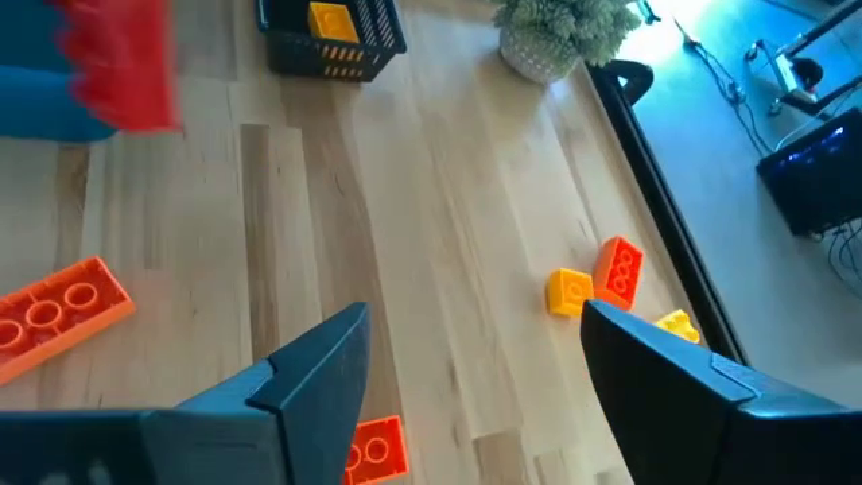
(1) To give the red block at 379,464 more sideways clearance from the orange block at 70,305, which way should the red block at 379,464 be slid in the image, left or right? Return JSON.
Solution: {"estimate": "right"}
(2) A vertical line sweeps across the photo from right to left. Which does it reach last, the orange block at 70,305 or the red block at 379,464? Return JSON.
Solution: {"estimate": "the orange block"}
